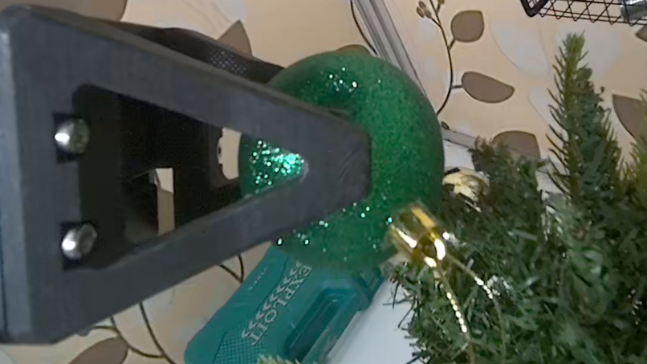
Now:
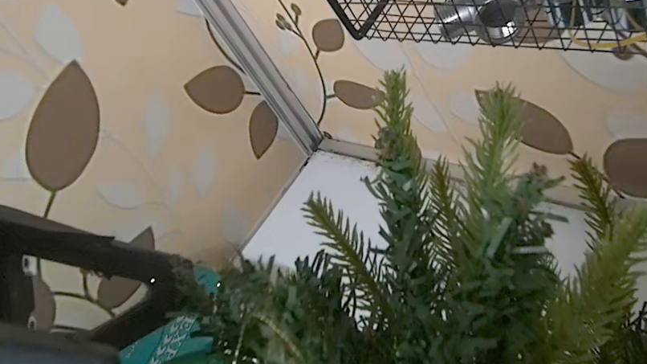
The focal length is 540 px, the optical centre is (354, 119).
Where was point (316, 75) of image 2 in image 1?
[446, 64]
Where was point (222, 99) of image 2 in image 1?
hidden
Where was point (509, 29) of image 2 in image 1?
out of view
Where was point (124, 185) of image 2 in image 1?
hidden
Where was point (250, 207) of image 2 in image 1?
hidden
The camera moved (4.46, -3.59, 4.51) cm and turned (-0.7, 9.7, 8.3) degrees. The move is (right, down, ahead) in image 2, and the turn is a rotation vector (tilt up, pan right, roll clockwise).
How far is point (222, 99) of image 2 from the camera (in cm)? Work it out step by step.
Match in image 1: hidden, so can't triangulate
Depth ~ 85.0 cm
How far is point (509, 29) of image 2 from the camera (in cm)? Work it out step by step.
Match in image 1: out of view, so can't triangulate
Depth ~ 26.9 cm
